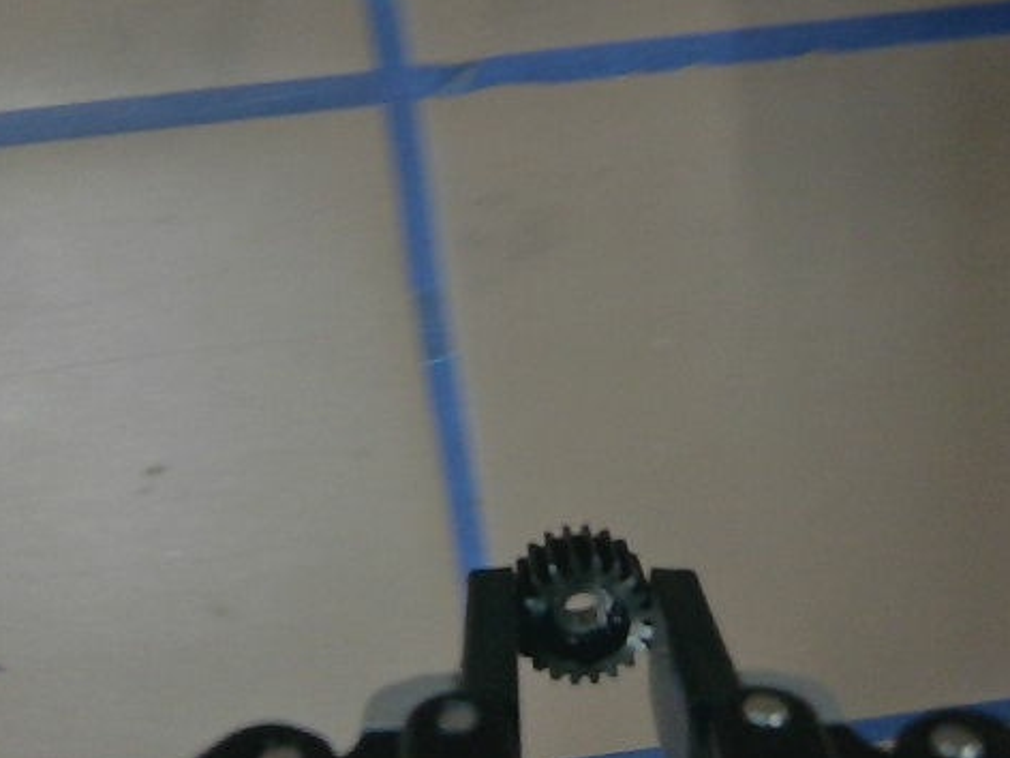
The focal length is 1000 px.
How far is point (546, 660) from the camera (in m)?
0.135
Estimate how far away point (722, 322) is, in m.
0.311
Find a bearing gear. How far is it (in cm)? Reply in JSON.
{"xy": [585, 611], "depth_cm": 14.5}
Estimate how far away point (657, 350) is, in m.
0.312
